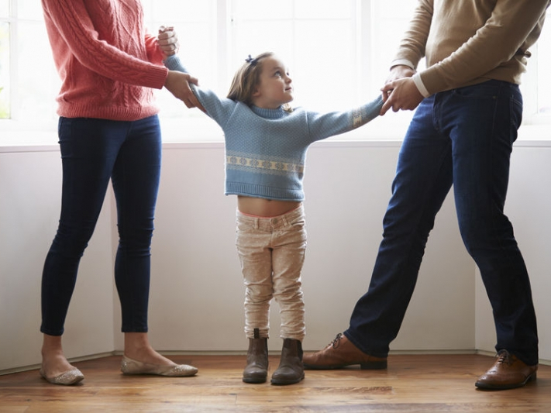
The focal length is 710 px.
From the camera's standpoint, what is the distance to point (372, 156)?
2.66 metres

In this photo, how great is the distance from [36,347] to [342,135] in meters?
1.42

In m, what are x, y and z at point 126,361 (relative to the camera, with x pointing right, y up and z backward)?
(-0.51, -0.53, -2.40)

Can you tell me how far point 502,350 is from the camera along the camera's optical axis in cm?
220

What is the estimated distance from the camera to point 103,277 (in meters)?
2.71

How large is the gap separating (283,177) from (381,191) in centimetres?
56

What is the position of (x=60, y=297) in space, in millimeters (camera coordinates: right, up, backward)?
(-691, -292, -2277)

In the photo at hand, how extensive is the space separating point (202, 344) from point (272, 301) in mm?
318

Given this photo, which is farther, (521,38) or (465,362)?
(465,362)

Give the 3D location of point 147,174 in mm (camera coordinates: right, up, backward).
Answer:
(-419, 104, -2316)

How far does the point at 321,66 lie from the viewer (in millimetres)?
2932

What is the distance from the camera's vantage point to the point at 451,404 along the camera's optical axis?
6.68ft

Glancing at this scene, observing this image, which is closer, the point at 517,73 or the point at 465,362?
the point at 517,73

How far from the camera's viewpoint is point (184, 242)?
271 cm

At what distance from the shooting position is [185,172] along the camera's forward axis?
2.70m

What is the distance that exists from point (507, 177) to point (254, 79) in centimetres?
86

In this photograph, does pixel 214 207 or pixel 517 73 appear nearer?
pixel 517 73

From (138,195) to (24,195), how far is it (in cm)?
49

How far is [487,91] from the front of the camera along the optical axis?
2126mm

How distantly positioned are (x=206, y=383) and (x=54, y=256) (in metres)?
0.63

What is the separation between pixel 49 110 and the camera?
9.50ft
